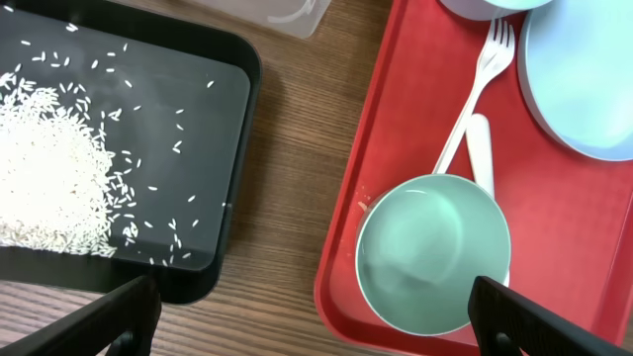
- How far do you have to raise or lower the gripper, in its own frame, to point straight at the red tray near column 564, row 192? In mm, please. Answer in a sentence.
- It's 71 millimetres down.
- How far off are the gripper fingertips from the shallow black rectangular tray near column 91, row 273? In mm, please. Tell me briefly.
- 209 millimetres in a straight line.
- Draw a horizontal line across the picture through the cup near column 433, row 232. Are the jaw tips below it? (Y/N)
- Y.
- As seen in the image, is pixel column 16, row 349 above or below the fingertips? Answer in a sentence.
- Pixel column 16, row 349 appears below the fingertips in the image.
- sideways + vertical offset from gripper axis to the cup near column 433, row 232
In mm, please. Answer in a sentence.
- Go 100 millimetres right and 90 millimetres down.
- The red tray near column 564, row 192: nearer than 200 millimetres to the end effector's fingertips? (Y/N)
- N.
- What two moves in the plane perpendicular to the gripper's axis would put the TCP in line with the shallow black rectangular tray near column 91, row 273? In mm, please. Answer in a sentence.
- Move 160 millimetres left and 88 millimetres down.
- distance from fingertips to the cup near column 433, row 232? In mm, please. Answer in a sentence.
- The gap is 206 millimetres.
